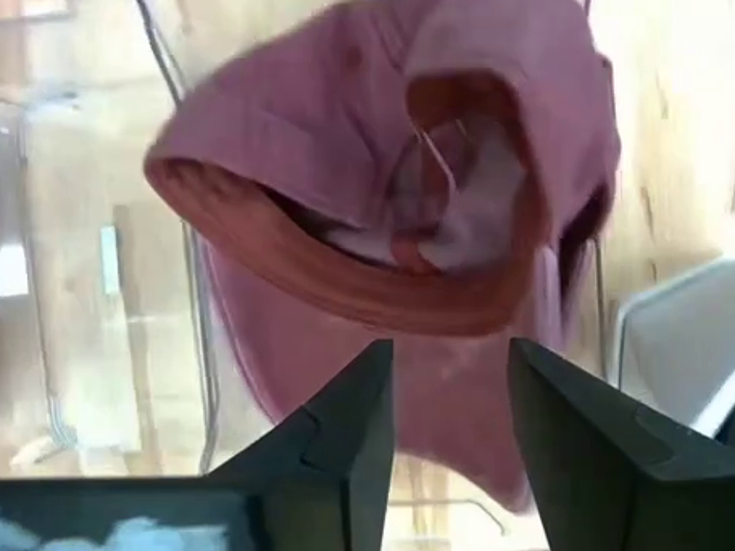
* **measured depth of the hat near (400, 200) (mm):** 241
* **camera depth of the point at (458, 95) (mm):** 180
* **the point at (250, 323) camera range (mm):** 243
* **the point at (502, 329) observed depth (mm):** 211
* **viewer distance to the point at (684, 63) (mm):** 267
* **depth order the point at (265, 33) vs the point at (640, 319) - farther:** point at (265, 33)
* **estimated 3D distance, the hat near (400, 200) to the point at (490, 546) (mm):** 211
* **the point at (490, 546) depth (mm):** 301
